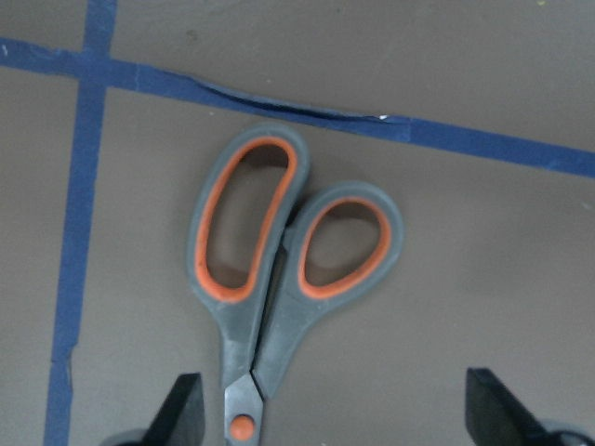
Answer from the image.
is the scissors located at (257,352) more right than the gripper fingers no
